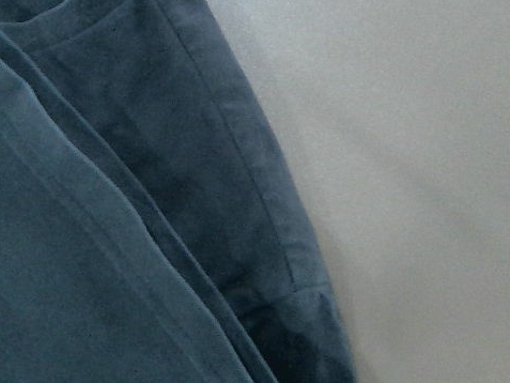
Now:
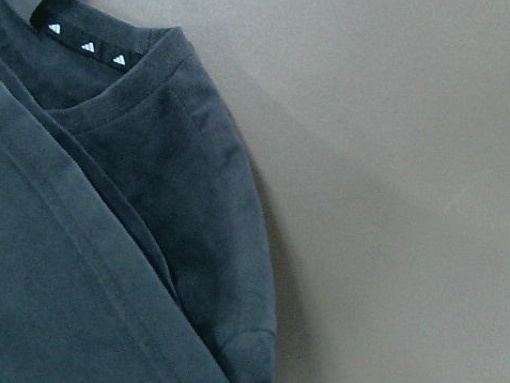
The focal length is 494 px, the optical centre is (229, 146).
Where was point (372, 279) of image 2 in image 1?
[447, 265]
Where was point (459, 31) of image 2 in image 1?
out of view
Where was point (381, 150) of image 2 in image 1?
[457, 100]
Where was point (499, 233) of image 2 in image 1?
out of view
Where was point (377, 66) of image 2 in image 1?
out of view
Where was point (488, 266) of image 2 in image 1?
out of view
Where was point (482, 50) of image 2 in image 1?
out of view
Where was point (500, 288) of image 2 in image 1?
out of view
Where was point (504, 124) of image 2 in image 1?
out of view
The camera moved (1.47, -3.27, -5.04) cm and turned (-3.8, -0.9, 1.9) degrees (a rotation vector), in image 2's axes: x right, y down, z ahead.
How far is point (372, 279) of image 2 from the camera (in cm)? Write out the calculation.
Match in image 1: (447, 265)
Lens distortion: small
With the camera's turn undone = (447, 265) rotated by (3.8, 0.9, -1.9) degrees = (457, 224)
Disparity in x = 457 - 372 = 85 px
Pixels from centre = 457 - 229 = 228 px
Depth = (focal length · move right - pixels from centre · move ahead) / disparity = (494 · 1.47 - 228 · (-5.04)) / 85 = (726.18 - (-1149.12)) / 85 = 1875.3 / 85 = 22.1 cm
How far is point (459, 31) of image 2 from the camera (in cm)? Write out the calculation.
Match in image 1: out of view, so can't triangulate
Estimated depth ≈ 22.2 cm
